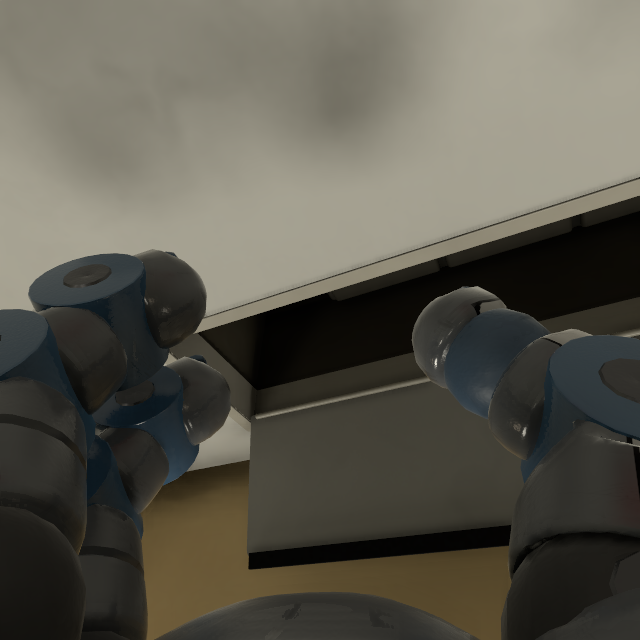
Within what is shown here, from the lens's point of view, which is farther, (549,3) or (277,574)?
(277,574)

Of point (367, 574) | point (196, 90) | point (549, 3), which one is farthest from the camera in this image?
point (367, 574)

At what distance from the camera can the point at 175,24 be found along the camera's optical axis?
147 millimetres

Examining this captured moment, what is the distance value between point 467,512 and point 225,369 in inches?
7.11

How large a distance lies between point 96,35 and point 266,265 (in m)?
0.109

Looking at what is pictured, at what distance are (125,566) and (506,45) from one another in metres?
0.175

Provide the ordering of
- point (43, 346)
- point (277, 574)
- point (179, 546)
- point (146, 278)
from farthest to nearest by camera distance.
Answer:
point (179, 546), point (277, 574), point (146, 278), point (43, 346)

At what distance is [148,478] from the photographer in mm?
97

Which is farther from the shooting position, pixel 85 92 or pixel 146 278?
pixel 85 92

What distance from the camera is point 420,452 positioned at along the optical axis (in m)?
0.275

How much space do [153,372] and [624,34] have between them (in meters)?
0.172

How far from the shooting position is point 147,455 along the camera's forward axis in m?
0.098

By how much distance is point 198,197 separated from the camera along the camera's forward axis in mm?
195

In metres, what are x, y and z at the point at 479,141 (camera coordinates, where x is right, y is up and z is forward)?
(0.060, 0.067, 0.173)

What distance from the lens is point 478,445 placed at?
10.37 inches

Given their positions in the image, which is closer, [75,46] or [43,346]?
[43,346]

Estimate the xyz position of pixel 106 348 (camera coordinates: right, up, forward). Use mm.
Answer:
(-38, -5, 82)

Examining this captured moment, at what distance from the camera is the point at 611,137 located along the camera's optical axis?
0.171 m

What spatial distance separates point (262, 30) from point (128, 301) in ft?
0.358

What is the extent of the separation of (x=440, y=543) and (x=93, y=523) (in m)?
0.212

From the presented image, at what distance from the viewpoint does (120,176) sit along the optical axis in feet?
0.619

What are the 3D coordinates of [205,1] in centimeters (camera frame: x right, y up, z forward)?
(-3.5, 9.8, 14.2)

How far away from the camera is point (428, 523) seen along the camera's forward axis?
255 mm
